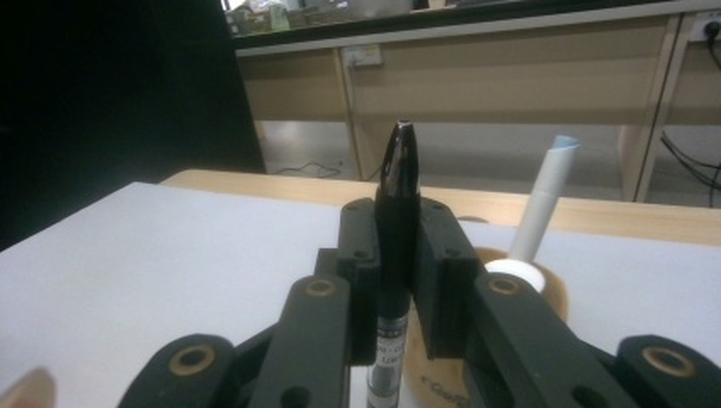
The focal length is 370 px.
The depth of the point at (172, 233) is 17 in.
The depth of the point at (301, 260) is 14 in.
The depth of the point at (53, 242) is 19 in.
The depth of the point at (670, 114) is 48 in.
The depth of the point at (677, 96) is 46 in.
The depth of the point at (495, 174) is 71 in.
